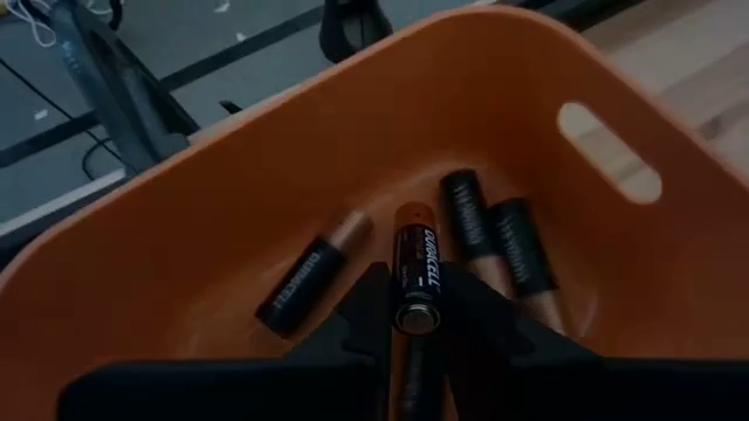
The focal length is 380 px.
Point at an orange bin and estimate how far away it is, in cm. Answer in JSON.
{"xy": [142, 282], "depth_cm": 10.7}
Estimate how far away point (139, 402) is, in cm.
3.6
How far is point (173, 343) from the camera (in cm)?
12.6
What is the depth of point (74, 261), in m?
0.091
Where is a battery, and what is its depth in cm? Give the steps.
Location: (417, 247)
Endpoints: (393, 269), (439, 268)
Apparent size = sqrt((439 - 393)**2 + (269 - 268)**2) = 46 px
Real size ~ 1.2 cm
Distance from the camera = focal length * real size / apparent size = 380 * 1.2 / 46 = 9.9 cm
